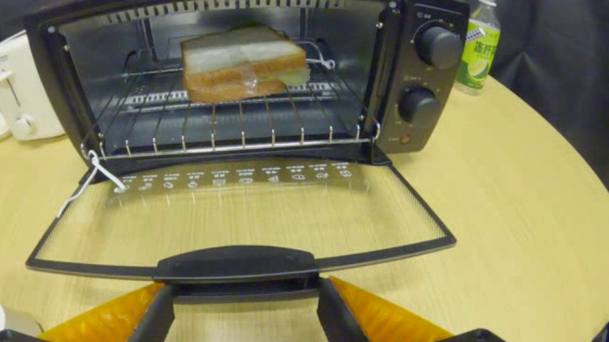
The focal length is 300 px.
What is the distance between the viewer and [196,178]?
275mm

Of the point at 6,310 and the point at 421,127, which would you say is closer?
the point at 6,310

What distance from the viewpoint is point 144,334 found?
0.09m

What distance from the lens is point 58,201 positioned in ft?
0.74

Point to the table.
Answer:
[527,201]

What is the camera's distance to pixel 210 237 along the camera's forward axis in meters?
0.22

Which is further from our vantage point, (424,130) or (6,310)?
(424,130)

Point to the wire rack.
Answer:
(222, 122)

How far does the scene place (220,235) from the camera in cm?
22.5

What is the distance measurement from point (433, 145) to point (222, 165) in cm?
24.5

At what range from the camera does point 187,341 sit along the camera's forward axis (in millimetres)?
151

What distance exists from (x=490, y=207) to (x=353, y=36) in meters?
0.24

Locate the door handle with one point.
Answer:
(236, 263)

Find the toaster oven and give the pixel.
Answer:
(248,69)

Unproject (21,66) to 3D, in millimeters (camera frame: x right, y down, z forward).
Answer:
(-299, -140, 203)

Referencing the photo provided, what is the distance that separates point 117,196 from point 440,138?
370 millimetres

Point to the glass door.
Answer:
(239,215)

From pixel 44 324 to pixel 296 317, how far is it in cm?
18.5

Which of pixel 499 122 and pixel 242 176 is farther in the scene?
pixel 499 122

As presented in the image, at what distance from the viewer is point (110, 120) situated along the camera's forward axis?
24.0 centimetres

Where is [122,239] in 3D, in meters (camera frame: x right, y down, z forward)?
(-0.144, 0.064, 0.207)

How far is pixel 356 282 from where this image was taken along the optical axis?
0.20 m
